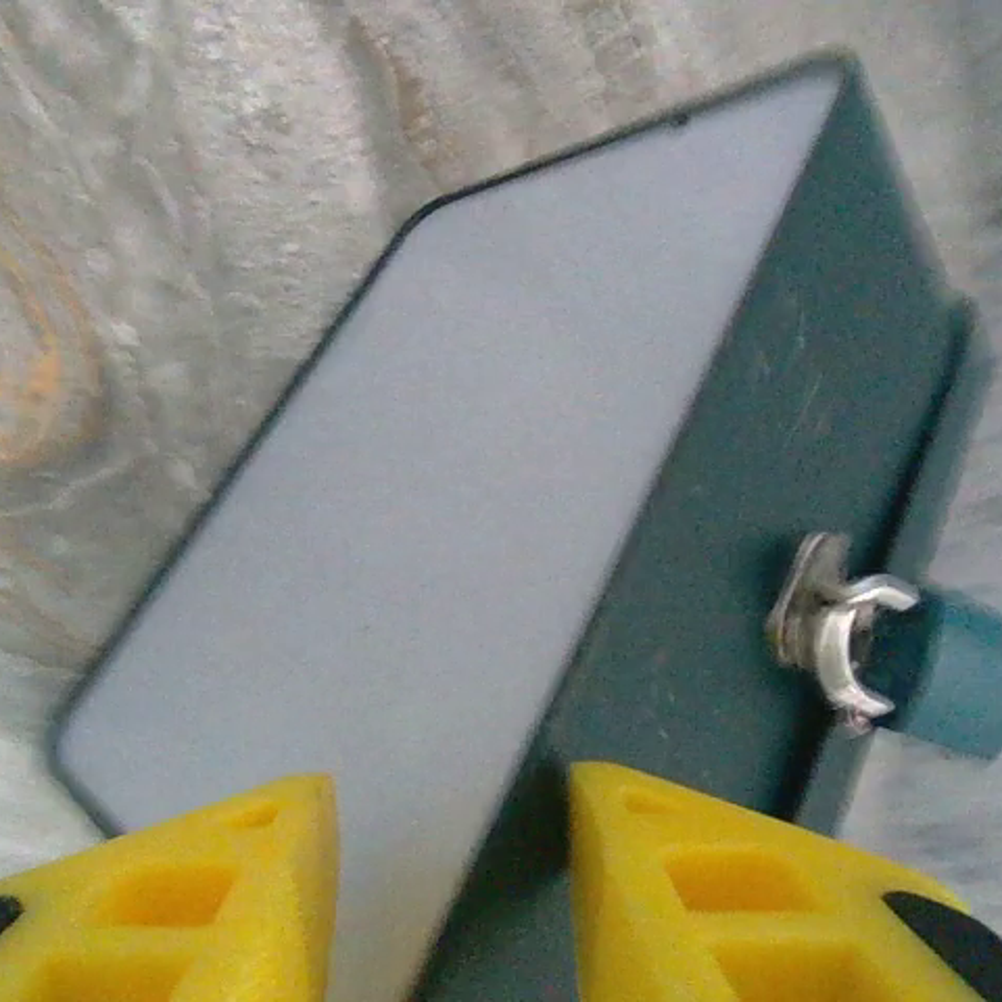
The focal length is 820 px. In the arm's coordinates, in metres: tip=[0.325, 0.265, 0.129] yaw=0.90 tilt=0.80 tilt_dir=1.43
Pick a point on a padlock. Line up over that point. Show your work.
Padlock: at (955, 673)
Where the gripper would land: (439, 806)
Gap right in the image ≈ 0.078 m
Gap up in the image ≈ 0.005 m
Image right, in the arm's axes = (cos(yaw), sin(yaw)) = (cos(0.90), sin(0.90)) = (0.622, 0.783)
Image up, in the arm's axes = (-sin(yaw), cos(yaw)) = (-0.783, 0.622)
Move = gap right × image right + gap up × image up = 0.078 × (0.622, 0.783) + 0.005 × (-0.783, 0.622) = (0.045, 0.064) m
Target = tip + move = (0.325, 0.265) + (0.045, 0.064) = (0.370, 0.329) m
Distance to move = √(0.045² + 0.064²) = 0.078 m
Lined up to begin with (within 0.02 m)? 0.078 ≥ 0.02, so no
